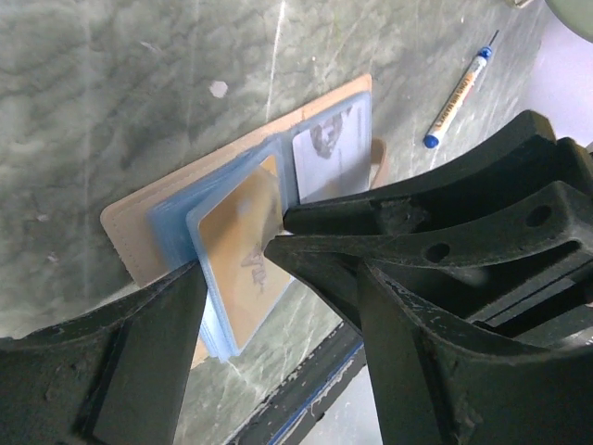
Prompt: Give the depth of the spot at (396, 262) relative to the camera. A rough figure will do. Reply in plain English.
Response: Somewhere near 14 centimetres.

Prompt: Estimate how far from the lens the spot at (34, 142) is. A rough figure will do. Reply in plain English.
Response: 10 centimetres, roughly.

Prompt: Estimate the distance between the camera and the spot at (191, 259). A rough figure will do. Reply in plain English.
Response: It's roughly 15 centimetres from the lens.

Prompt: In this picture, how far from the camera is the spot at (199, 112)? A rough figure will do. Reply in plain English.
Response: About 14 centimetres.

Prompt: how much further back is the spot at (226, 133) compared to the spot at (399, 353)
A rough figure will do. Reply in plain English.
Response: Something like 6 centimetres.

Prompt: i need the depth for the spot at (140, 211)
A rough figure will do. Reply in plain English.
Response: Roughly 13 centimetres.

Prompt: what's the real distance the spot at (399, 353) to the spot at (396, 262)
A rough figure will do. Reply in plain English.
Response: Looks like 5 centimetres.

